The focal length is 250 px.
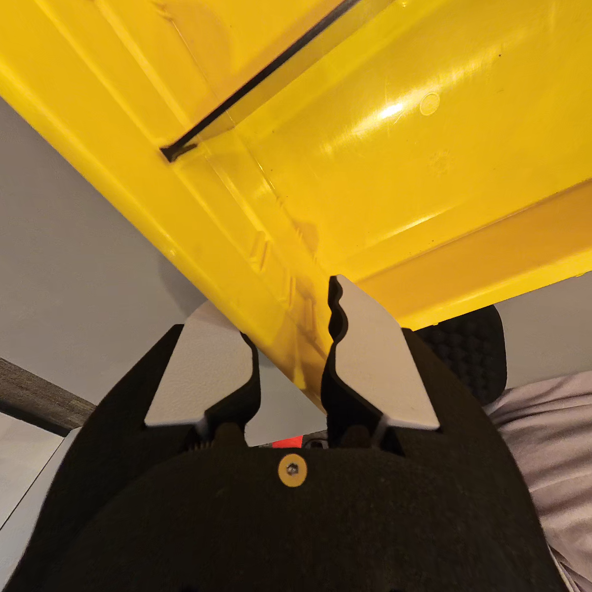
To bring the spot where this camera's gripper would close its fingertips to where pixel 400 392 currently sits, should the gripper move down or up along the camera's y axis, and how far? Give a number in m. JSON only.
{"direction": "down", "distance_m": 0.035}

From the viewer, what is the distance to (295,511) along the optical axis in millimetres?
44

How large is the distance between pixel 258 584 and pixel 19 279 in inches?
10.78

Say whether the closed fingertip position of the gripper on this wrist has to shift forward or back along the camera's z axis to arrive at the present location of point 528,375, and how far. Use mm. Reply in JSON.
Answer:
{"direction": "forward", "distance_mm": 129}

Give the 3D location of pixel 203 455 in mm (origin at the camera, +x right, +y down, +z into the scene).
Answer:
(-19, 33, 51)

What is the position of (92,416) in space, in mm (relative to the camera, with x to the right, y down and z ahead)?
(-50, 30, 62)

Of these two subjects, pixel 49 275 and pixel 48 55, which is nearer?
pixel 48 55

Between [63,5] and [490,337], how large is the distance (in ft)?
0.933

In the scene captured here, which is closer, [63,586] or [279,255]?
[63,586]

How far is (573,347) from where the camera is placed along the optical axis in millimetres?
244

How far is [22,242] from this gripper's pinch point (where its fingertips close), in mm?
200

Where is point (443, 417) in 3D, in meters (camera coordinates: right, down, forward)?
(0.037, 0.031, 0.063)

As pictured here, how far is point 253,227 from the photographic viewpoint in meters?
0.112

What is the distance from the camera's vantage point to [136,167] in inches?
2.56

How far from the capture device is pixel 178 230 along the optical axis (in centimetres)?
7.1

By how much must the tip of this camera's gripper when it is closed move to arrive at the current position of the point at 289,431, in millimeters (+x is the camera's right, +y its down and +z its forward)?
(-8, 201, 209)

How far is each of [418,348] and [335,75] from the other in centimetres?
13.3

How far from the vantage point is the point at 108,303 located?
0.213 meters

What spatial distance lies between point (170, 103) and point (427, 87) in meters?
0.122

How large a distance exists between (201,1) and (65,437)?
9.208 ft

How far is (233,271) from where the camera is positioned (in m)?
0.088

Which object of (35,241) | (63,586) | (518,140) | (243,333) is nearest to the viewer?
(63,586)

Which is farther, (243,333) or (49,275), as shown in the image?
(49,275)

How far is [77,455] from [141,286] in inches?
6.77

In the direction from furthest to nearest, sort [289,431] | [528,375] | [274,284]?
[289,431], [528,375], [274,284]

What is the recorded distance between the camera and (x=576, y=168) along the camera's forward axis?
146 millimetres

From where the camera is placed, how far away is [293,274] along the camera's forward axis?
136 millimetres
